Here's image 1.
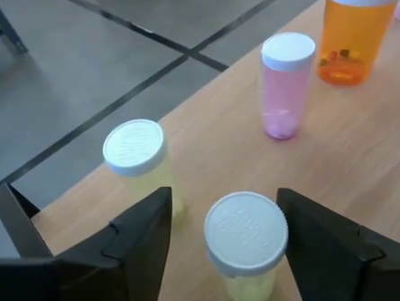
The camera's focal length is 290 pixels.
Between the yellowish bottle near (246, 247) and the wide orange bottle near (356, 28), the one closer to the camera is the yellowish bottle.
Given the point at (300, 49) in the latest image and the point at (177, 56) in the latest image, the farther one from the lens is the point at (177, 56) in the latest image.
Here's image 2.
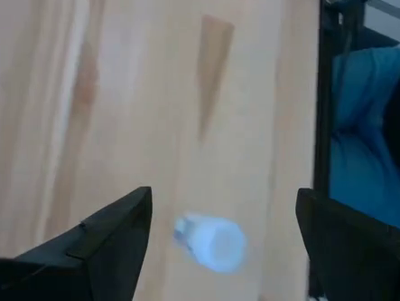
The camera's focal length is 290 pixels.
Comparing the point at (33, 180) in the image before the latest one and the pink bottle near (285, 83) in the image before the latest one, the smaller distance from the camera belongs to the pink bottle near (285, 83) in the image before the latest one.
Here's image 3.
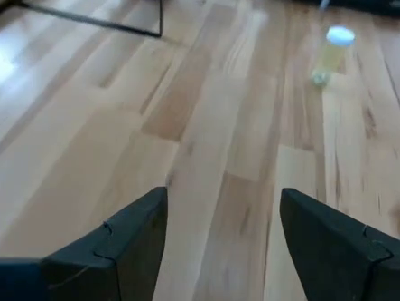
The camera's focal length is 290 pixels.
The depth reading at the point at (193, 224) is 8.5 in.
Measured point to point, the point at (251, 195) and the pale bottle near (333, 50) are 7.2 in apart.
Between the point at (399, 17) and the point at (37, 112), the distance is 21.6 in.
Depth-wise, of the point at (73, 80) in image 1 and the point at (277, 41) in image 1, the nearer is the point at (277, 41) in image 1.
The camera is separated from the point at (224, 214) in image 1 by 3.4 in.
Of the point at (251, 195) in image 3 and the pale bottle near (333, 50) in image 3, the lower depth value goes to the point at (251, 195) in image 3.
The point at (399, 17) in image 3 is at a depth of 18.6 in.
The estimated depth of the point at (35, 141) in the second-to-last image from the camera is 8.0 in.
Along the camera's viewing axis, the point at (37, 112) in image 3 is 10.6 in out.
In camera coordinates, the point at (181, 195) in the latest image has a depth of 9.0 in.
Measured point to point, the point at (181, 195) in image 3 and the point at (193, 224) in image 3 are 1.0 in apart.
